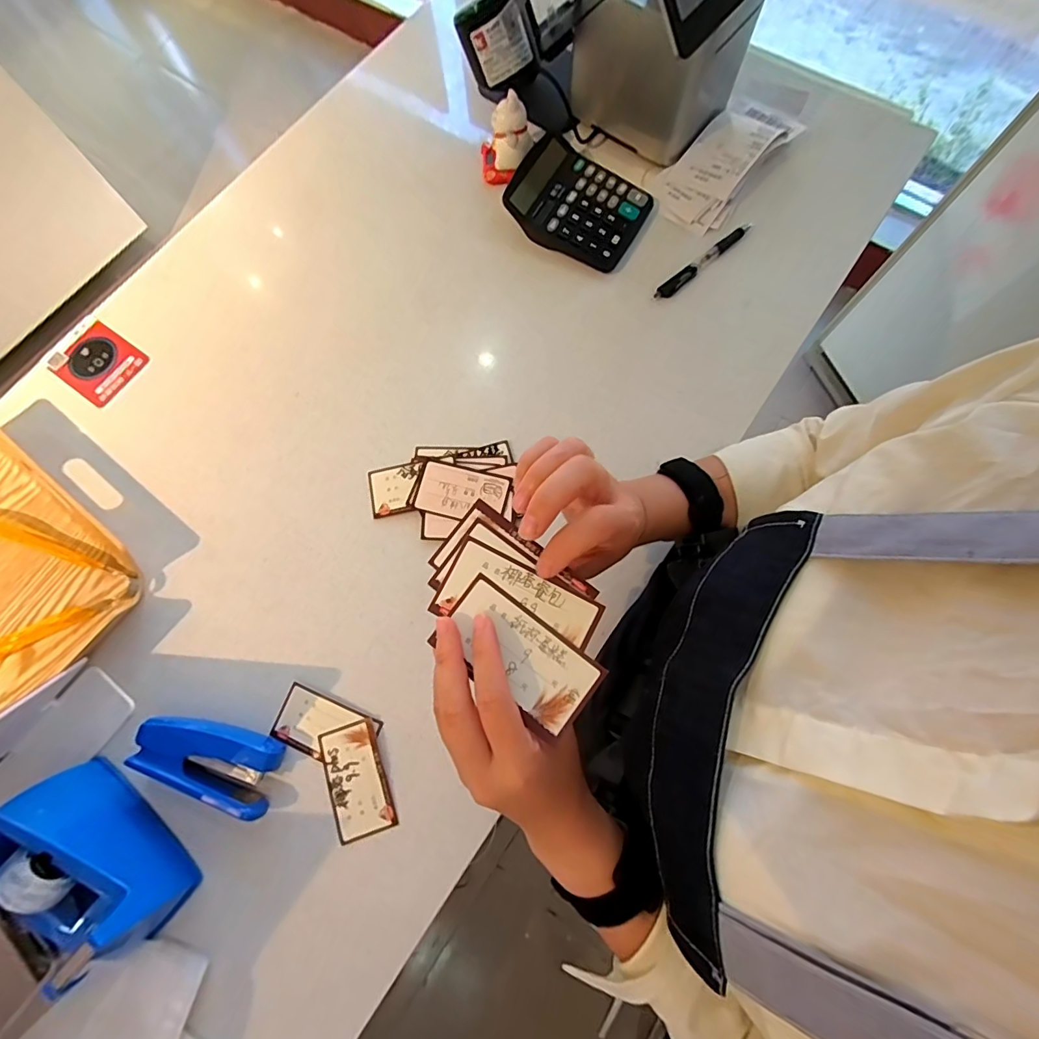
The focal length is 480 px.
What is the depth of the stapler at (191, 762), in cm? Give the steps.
Edge pixels: (127, 757), (266, 812)
Actual size parallel to the image plane: about 12.5 cm
Size in pixels = sqrt((266 - 127)^2 + (812 - 757)^2) = 149 px
Depth = focal length * actual size / size in pixels = 480 * 12.5 / 149 = 40.3 cm
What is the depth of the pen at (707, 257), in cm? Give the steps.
Edge pixels: (655, 299), (749, 227)
Actual size parallel to the image plane: about 13.1 cm
Size in pixels = sqrt((749 - 655)^2 + (299 - 227)^2) = 118 px
Depth = focal length * actual size / size in pixels = 480 * 13.1 / 118 = 53.3 cm
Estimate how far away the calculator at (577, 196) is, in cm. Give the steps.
Edge pixels: (516, 169), (631, 244)
Actual size parallel to the image plane: about 15.3 cm
Size in pixels = sqrt((631 - 516)^2 + (244 - 169)^2) = 137 px
Depth = focal length * actual size / size in pixels = 480 * 15.3 / 137 = 53.6 cm
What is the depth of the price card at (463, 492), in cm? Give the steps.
Edge pixels: (416, 483), (506, 504)
Actual size parallel to the image plane: about 9.0 cm
Size in pixels = sqrt((506 - 416)^2 + (504 - 483)^2) = 92 px
Depth = focal length * actual size / size in pixels = 480 * 9.0 / 92 = 47.0 cm
